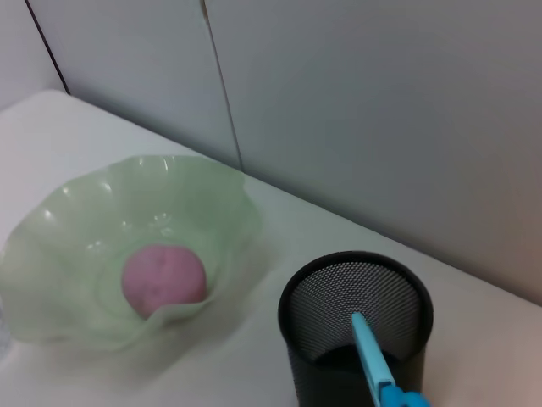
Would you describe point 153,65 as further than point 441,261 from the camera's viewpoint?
Yes

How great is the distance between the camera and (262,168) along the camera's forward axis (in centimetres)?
53.9

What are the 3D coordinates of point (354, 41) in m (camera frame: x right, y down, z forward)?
(0.054, -0.114, 0.358)

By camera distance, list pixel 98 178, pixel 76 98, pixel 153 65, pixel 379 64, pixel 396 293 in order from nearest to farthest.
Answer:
pixel 396 293 < pixel 379 64 < pixel 98 178 < pixel 153 65 < pixel 76 98

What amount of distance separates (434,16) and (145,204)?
31.3 centimetres

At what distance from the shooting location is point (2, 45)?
717mm

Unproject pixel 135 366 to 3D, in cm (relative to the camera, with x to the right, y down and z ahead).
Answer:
(-10.7, 12.2, 38.9)

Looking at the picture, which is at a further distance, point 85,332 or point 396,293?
point 85,332

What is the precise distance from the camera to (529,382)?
33.7 centimetres

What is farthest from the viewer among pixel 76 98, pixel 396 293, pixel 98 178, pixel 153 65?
pixel 76 98

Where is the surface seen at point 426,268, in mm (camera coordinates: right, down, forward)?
(121, 51, 418)

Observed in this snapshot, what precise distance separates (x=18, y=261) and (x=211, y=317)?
16.6 cm

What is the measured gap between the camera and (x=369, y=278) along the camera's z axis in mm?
311

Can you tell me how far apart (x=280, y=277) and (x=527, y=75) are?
239 millimetres

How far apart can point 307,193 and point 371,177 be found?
0.310ft

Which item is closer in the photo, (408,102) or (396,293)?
(396,293)

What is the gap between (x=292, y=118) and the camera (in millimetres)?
454

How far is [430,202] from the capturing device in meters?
0.40

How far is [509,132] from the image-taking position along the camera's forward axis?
0.32 meters

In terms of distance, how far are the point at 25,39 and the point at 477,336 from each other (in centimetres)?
70.1

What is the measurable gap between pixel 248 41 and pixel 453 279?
257 millimetres

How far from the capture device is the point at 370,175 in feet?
1.40

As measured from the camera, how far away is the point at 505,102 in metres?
0.31
